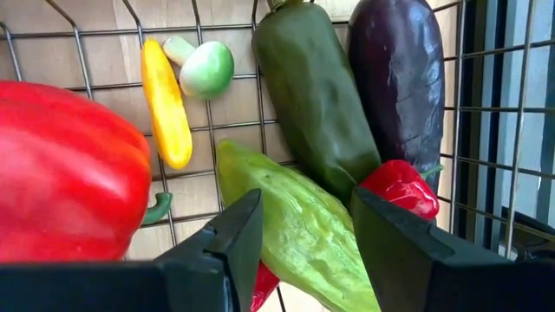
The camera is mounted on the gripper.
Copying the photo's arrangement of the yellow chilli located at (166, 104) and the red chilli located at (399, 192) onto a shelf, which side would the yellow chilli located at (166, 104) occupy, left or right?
left
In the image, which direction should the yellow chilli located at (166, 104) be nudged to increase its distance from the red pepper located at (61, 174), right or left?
right
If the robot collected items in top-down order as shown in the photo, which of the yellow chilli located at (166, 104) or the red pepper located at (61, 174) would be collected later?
the red pepper
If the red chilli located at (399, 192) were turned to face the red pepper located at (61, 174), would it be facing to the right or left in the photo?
left
